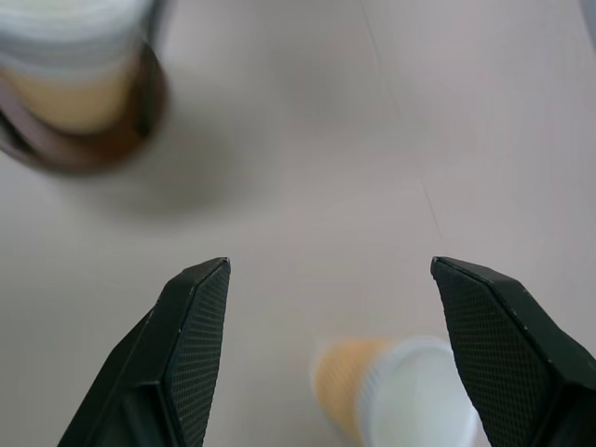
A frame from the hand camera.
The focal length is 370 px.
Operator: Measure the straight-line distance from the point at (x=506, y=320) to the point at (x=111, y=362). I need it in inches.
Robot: 2.8 inches.
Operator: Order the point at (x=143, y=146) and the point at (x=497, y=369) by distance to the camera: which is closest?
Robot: The point at (x=497, y=369).
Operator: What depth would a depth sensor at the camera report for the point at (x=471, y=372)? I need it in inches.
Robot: 3.2 inches.
